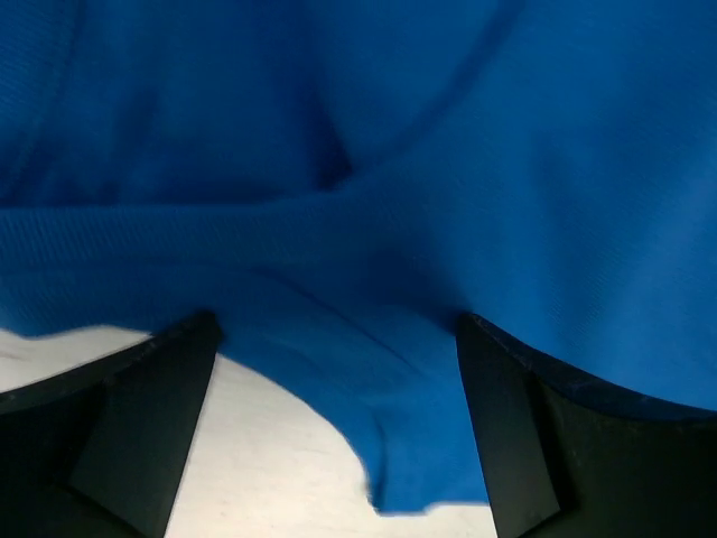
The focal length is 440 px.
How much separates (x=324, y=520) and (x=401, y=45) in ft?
0.762

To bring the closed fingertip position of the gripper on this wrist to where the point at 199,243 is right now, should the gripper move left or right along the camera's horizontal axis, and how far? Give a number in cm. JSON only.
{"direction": "left", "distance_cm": 3.8}

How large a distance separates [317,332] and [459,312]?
5.1cm

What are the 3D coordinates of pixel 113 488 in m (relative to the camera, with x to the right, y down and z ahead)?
(-0.048, 0.043, 0.088)

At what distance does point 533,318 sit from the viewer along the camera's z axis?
162 mm

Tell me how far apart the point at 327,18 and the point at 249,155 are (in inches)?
1.61

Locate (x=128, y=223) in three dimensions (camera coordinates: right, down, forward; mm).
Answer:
(-62, -14, 122)

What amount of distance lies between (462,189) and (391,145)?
0.087ft

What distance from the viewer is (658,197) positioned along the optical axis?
0.476ft

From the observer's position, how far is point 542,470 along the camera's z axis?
0.082m

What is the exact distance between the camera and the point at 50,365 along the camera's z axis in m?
0.161

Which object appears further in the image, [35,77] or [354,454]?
[354,454]

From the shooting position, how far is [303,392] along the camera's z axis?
0.177 metres

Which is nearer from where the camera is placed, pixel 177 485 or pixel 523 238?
pixel 177 485

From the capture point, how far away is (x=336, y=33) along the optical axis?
11.1 centimetres

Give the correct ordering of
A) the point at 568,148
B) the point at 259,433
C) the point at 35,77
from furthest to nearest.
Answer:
the point at 259,433 > the point at 568,148 > the point at 35,77

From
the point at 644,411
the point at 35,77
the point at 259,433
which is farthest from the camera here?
the point at 259,433

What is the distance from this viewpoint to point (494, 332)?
0.396 ft

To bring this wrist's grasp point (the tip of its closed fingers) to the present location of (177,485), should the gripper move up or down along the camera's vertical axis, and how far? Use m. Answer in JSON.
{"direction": "down", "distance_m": 0.042}

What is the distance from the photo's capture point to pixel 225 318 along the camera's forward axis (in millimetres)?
148

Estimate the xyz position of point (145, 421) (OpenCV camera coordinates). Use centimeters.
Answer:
(-4.7, 3.4, 10.0)

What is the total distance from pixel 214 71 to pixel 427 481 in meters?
0.200

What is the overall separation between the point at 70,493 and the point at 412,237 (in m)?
0.105

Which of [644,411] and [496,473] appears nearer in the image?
[644,411]

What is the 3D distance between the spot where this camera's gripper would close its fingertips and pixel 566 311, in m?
0.087

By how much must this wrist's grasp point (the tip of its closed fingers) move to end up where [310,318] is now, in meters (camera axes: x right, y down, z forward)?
(-0.008, -0.001, 0.002)

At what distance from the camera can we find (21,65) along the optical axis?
0.104 metres
